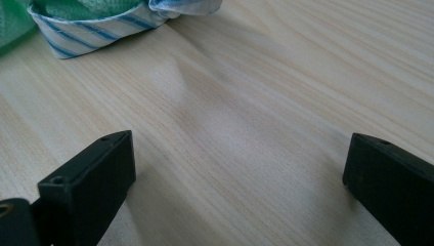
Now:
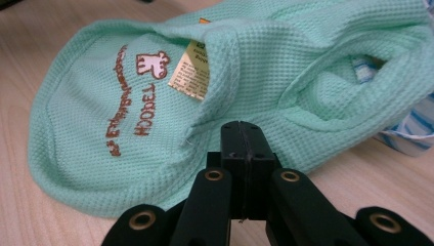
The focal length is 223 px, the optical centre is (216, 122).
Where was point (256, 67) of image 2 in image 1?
out of view
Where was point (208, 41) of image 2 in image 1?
out of view
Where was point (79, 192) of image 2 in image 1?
out of view
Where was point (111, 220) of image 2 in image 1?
out of view
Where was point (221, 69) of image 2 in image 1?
out of view
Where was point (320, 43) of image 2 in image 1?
out of view
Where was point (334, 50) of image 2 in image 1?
out of view
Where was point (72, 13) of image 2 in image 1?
out of view
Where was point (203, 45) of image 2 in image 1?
out of view
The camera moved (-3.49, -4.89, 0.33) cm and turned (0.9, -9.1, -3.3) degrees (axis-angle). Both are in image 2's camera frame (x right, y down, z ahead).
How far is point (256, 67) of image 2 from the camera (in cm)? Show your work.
Same point in image 1: out of view, so can't triangulate
Depth by eye: about 11.0 cm
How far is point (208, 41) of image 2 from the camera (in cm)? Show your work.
Same point in image 1: out of view, so can't triangulate
Depth by eye: about 10.2 cm
